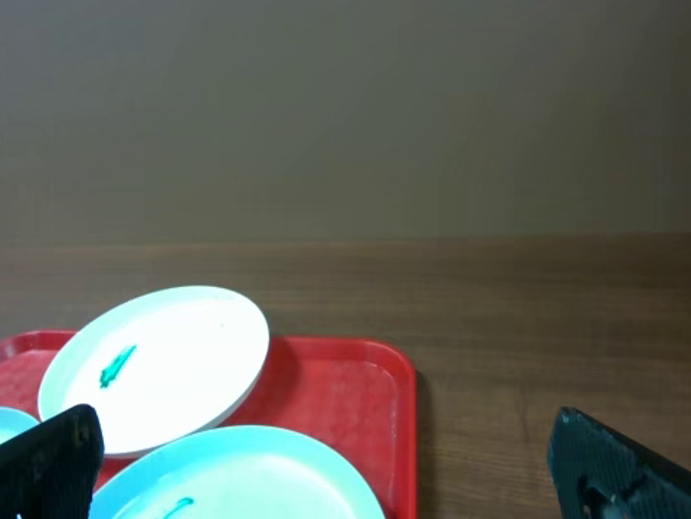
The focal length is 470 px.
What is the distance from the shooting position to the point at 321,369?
1.270ft

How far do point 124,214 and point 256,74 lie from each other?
0.283 m

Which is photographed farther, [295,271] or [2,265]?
[2,265]

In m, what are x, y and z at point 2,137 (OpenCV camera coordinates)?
(-0.477, -0.169, 0.623)

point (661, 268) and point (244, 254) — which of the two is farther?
point (244, 254)

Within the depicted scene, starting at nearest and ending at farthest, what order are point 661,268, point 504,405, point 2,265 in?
point 504,405, point 661,268, point 2,265

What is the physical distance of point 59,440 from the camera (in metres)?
0.078

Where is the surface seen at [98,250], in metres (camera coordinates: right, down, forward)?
(-0.365, -0.014, 0.672)

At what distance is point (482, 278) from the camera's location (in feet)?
1.655

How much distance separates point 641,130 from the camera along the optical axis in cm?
52.0

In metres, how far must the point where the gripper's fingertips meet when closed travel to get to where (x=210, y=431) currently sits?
0.238

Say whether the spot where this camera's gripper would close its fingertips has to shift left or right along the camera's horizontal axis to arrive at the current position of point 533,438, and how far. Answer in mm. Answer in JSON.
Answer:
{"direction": "right", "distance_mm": 128}

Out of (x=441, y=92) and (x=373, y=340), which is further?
(x=441, y=92)

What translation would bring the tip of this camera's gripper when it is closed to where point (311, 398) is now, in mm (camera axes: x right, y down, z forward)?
(-22, 72, 262)

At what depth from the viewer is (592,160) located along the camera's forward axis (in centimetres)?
54.1

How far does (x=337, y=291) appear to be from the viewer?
505 mm

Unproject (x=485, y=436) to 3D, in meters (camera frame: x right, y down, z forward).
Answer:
(0.094, 0.118, 0.317)

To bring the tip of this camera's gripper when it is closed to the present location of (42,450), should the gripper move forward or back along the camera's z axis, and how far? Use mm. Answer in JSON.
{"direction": "back", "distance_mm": 21}

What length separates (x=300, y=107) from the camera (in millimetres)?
555

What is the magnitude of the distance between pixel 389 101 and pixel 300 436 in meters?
0.389

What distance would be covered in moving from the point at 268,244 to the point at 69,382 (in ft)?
1.032

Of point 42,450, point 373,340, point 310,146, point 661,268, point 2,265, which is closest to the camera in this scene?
point 42,450

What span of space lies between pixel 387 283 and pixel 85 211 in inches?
18.07

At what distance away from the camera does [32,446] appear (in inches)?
2.82

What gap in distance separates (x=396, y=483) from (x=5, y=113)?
0.675 metres

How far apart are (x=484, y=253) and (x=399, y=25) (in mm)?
271

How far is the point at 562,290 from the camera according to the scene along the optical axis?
18.55 inches
